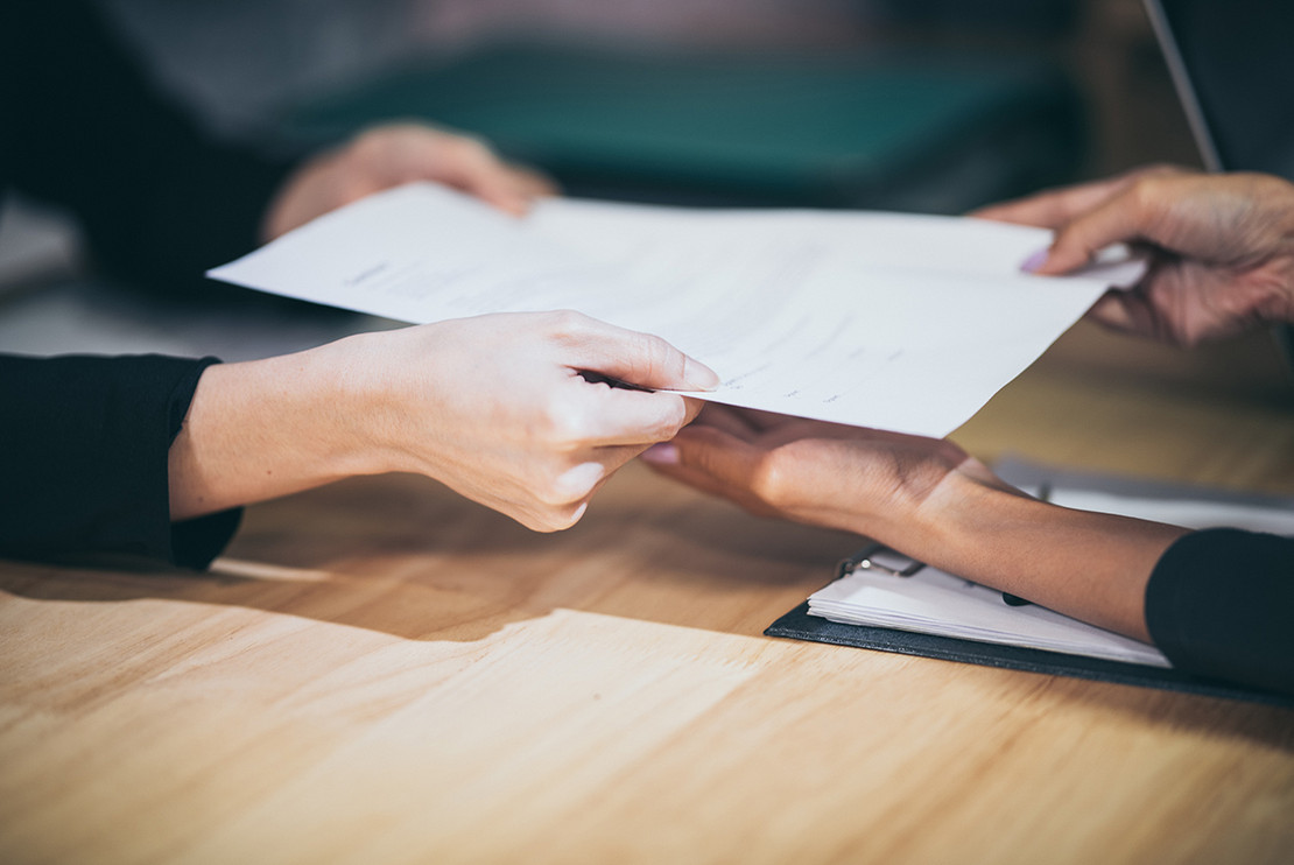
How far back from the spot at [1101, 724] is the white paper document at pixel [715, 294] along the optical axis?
121 mm.
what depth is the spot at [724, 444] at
540 mm.
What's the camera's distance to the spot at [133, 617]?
528 mm.
